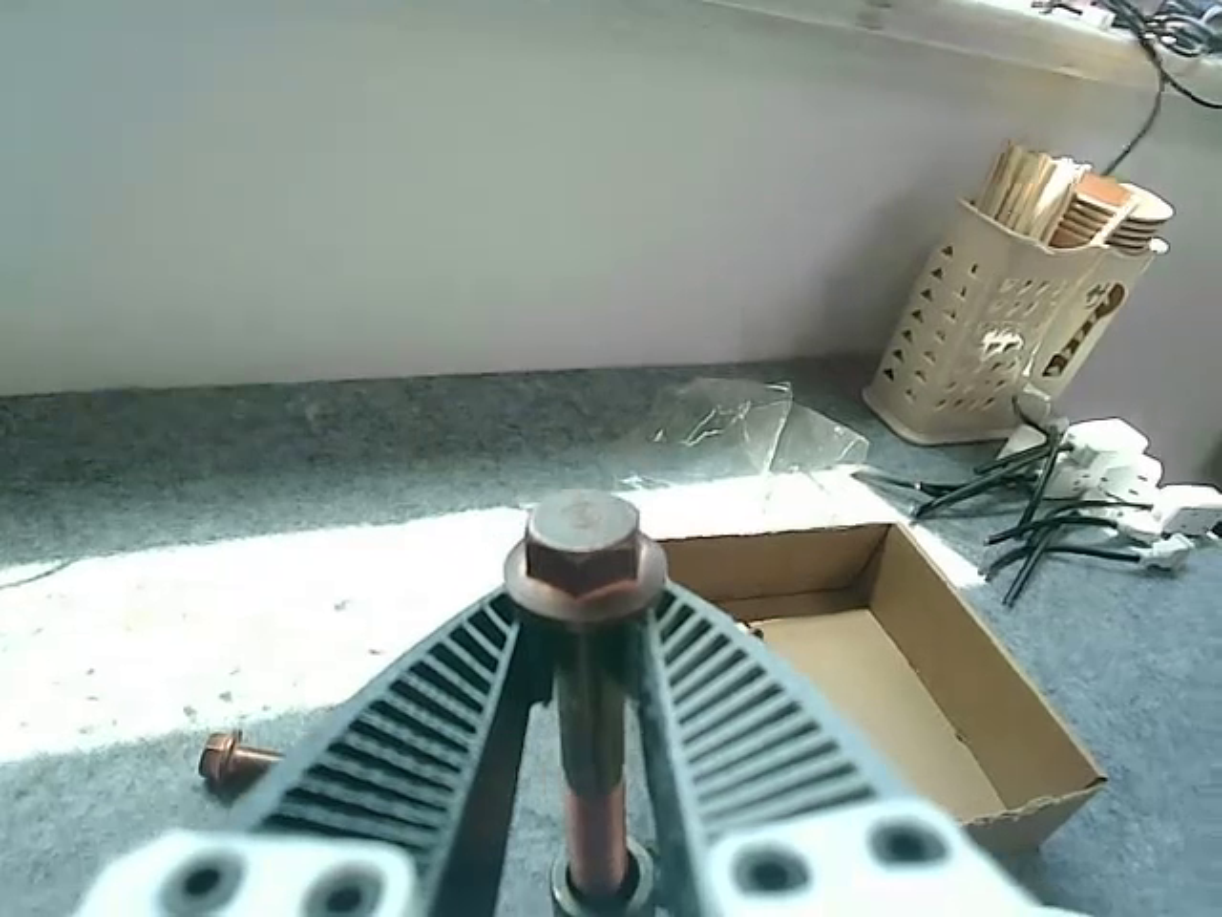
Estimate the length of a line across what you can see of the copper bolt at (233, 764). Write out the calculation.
True size ≈ 2.0 cm
Endpoints: (216, 794), (245, 746)
Apparent size = √((245 − 216)² + (794 − 746)²) = 56 px
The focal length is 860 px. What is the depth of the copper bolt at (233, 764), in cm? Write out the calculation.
Distance = focal length × true size ÷ apparent size = 860 × 2.0 ÷ 56 = 30.7 cm
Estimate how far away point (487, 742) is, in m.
0.10
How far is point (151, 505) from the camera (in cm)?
40.6
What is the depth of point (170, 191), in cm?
41.9
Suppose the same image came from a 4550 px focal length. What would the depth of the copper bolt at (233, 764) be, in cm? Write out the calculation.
Distance = focal length × true size ÷ apparent size = 4550 × 2.0 ÷ 56 = 162.5 cm
